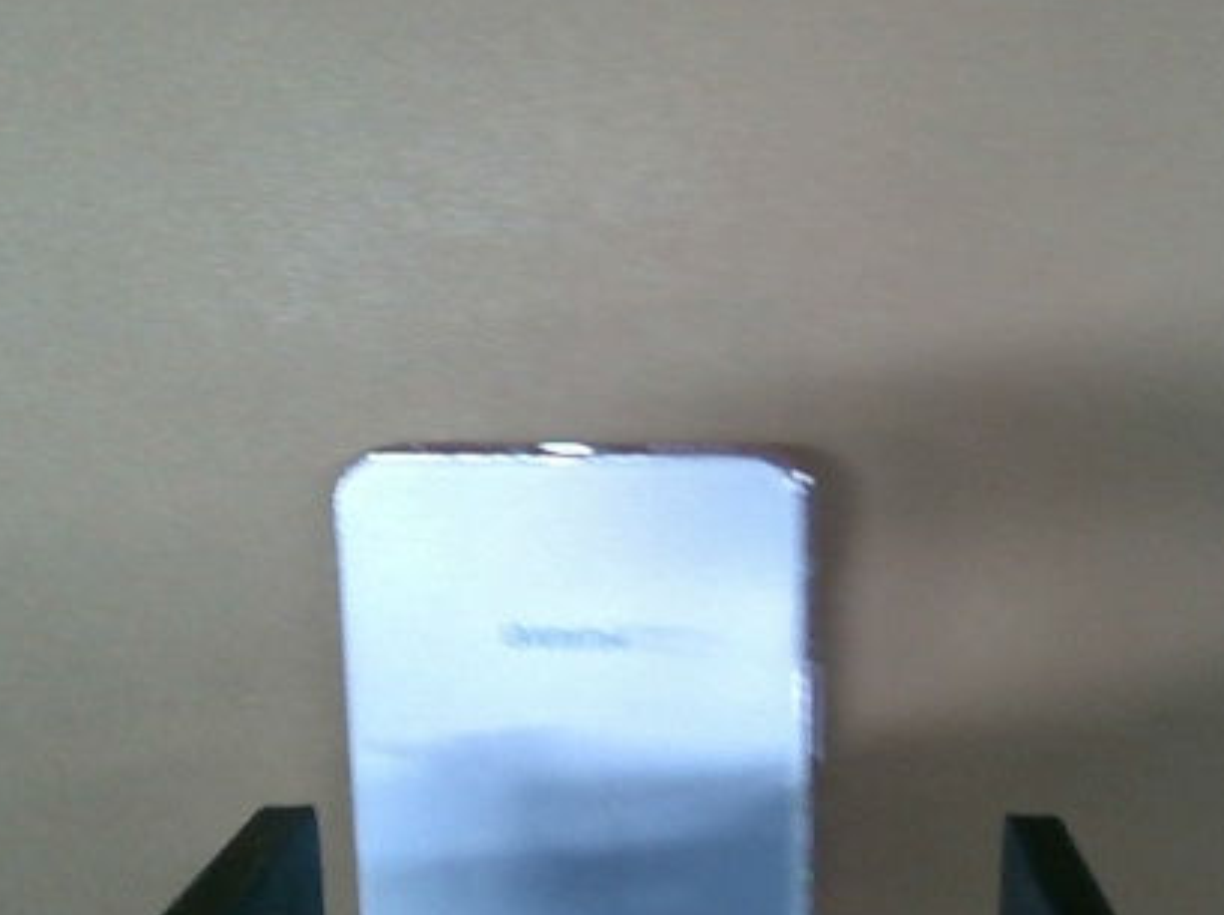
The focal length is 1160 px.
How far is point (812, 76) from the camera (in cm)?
18.5
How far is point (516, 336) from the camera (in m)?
0.192
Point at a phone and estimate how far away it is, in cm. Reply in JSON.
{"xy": [579, 665], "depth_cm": 17.7}
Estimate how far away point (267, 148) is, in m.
0.192
